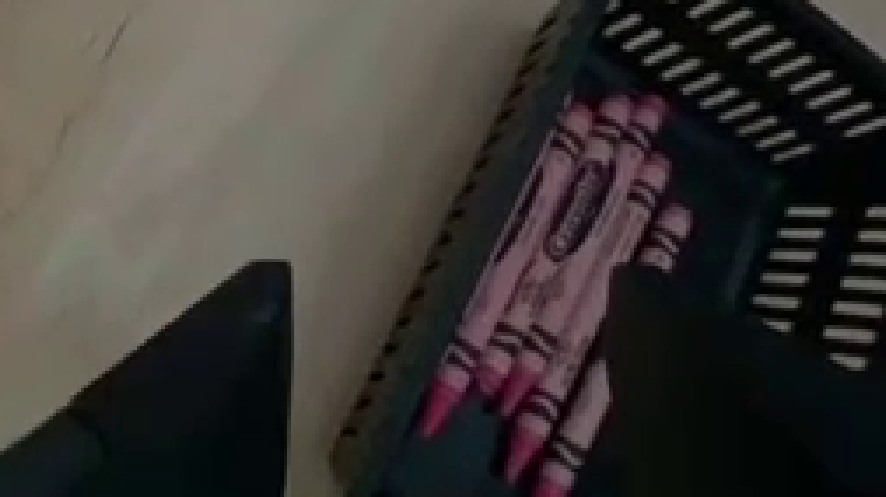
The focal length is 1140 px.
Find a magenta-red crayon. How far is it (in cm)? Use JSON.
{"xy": [576, 215], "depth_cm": 28.5}
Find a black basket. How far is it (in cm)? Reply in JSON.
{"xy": [824, 162], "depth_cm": 30.0}
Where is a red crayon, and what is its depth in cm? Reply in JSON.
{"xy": [551, 477], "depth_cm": 27.1}
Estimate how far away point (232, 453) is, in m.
0.075
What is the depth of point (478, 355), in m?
0.269
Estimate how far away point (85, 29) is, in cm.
25.5
